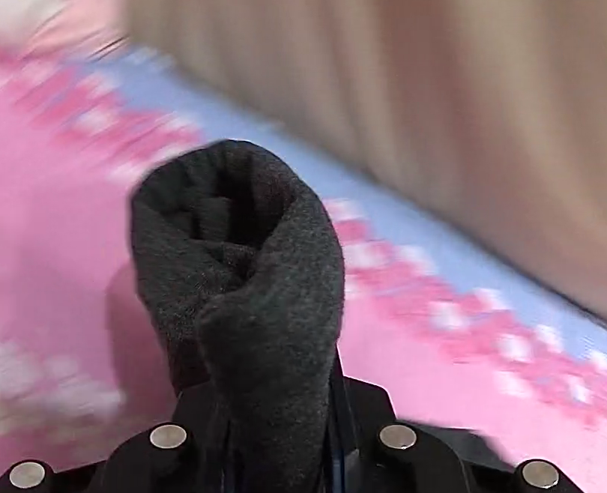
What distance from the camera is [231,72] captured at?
51.3cm

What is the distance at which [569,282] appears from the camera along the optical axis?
0.51 meters

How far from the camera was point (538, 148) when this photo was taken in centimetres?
39.9

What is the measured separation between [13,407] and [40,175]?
0.622 feet

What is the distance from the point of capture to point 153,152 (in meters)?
0.40

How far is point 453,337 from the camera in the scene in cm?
40.3

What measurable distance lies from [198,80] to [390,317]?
0.37m

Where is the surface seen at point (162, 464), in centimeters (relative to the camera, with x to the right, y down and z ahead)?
(-2.3, 3.6, 6.9)

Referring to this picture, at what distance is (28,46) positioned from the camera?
0.41 metres

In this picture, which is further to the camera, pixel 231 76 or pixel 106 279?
pixel 231 76

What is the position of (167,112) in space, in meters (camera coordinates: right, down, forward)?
(-0.142, -0.140, 0.458)

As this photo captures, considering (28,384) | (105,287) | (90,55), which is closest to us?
(28,384)

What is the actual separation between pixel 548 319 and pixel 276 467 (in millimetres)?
523

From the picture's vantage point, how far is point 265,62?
485mm

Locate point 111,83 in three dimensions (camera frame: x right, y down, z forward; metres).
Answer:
(-0.207, -0.176, 0.450)

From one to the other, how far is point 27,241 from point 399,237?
1.167 ft

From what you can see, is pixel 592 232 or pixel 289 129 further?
pixel 289 129

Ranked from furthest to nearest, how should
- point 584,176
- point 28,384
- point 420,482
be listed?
point 584,176, point 28,384, point 420,482

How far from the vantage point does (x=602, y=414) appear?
16.52 inches

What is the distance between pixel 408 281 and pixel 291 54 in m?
0.26

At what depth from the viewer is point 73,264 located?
27.5 cm

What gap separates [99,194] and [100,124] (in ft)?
0.33
